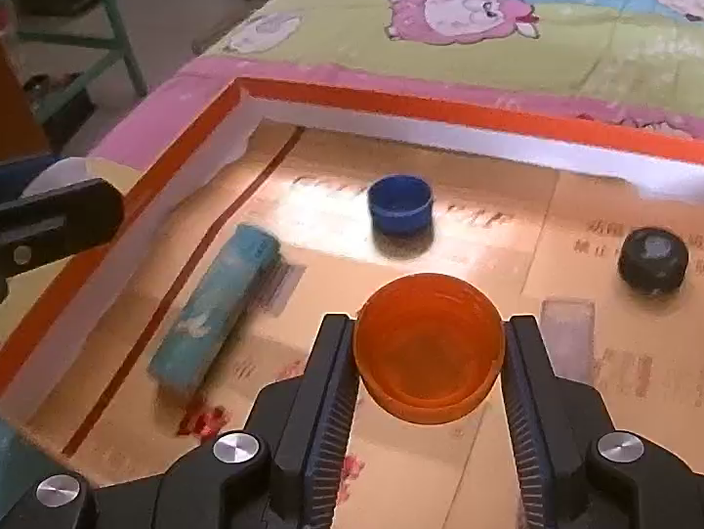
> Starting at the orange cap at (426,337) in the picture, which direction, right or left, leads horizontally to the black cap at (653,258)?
right
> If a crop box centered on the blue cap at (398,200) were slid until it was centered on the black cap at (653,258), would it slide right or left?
right
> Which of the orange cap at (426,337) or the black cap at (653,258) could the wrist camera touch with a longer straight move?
the black cap
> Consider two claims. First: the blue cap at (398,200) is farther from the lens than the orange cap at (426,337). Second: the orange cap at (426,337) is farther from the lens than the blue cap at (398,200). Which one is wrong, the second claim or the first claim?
the second claim
